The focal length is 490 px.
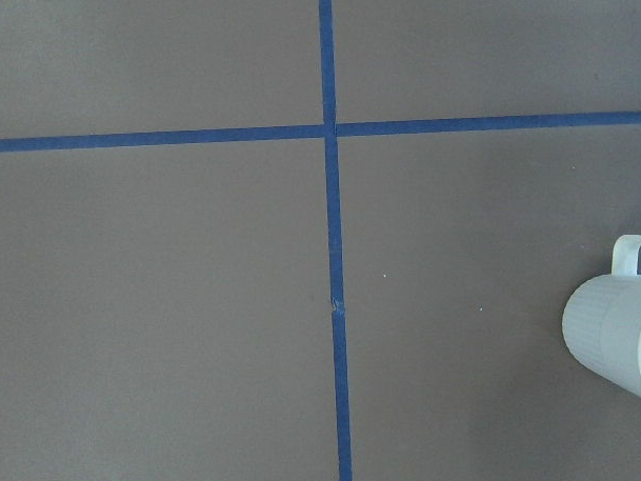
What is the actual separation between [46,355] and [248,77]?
26.5 centimetres

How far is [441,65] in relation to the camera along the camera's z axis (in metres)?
0.377

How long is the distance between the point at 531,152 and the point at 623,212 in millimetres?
85

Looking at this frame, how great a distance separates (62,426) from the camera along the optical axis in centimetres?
37.5

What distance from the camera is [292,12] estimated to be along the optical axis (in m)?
0.376

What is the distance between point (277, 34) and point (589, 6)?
0.788ft

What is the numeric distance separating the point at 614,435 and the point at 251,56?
1.326ft

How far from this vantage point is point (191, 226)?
14.81 inches

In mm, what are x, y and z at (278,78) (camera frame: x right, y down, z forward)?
(-32, -124, 377)

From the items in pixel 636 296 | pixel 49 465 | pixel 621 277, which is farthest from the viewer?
pixel 49 465

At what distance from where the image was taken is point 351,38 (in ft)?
1.236

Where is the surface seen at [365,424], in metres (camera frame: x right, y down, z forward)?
(0.035, 0.142, 0.376)

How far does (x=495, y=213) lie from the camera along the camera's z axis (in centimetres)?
37.7

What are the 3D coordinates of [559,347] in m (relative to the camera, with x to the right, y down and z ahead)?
(0.184, 0.083, 0.377)

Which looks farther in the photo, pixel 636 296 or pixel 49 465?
pixel 49 465

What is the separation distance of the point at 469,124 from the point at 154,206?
25.0cm

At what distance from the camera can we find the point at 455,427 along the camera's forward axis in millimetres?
376

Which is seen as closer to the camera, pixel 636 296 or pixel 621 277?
pixel 636 296

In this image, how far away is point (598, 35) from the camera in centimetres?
37.7

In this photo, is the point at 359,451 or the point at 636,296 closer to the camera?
the point at 636,296

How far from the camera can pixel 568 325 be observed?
0.366 meters

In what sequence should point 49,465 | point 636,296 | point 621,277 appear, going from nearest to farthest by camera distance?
point 636,296
point 621,277
point 49,465

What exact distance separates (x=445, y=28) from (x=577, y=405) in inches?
12.07
